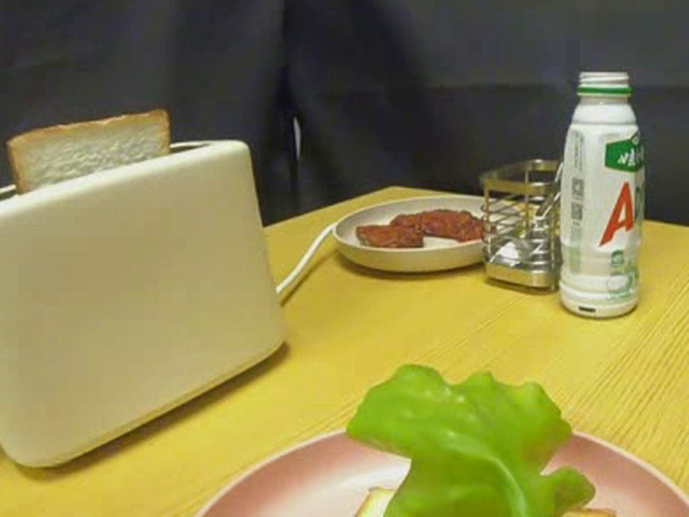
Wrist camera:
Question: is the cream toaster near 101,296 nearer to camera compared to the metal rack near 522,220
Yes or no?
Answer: Yes

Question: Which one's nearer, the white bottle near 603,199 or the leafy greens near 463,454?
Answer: The leafy greens

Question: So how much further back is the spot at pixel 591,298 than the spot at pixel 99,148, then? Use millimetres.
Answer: 55mm

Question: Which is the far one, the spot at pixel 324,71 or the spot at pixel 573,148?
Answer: The spot at pixel 324,71

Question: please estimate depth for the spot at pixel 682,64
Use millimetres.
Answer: 505mm

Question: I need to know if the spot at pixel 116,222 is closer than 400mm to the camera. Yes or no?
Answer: Yes

